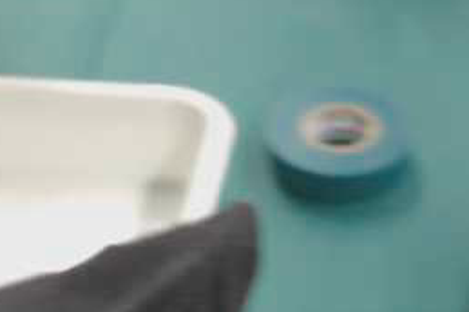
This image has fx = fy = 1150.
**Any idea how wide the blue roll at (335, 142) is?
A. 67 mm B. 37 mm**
A. 67 mm

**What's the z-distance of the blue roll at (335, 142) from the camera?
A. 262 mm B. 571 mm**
B. 571 mm

